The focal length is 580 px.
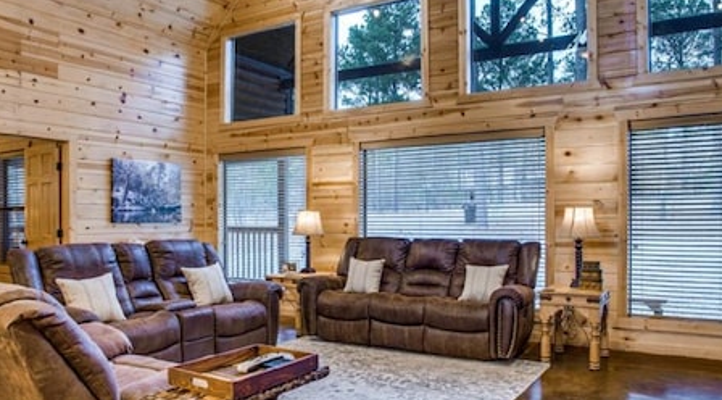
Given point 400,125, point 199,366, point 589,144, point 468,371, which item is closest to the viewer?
point 199,366

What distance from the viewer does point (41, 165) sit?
6405 millimetres

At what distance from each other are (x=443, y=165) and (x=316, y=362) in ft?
13.6

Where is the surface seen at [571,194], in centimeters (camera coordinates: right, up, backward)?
(194, 5, -539)

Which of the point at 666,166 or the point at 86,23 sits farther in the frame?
the point at 86,23

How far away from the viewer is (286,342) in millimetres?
5510

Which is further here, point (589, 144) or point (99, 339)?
point (589, 144)

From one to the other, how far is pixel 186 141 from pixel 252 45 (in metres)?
1.48

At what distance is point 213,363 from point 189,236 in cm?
550

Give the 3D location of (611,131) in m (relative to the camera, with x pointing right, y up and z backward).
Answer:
(2.24, 0.61, -5.22)

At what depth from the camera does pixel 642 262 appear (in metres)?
5.10

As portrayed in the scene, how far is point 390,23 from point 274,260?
3.10 meters

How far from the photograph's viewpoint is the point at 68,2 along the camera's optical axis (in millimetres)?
6181

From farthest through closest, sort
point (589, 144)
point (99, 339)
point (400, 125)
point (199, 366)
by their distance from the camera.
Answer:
point (400, 125) > point (589, 144) > point (99, 339) > point (199, 366)

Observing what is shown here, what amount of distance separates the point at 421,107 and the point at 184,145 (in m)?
3.15

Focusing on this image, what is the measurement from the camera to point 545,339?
15.7 feet

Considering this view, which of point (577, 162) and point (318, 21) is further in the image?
point (318, 21)

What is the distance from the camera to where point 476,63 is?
5953 millimetres

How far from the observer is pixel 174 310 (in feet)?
15.0

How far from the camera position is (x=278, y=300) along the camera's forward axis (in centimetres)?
518

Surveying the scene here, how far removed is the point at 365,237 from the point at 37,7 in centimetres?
401

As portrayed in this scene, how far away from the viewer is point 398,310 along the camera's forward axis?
5.02 metres

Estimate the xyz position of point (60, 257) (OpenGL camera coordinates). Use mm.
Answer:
(-2258, -432, -4408)
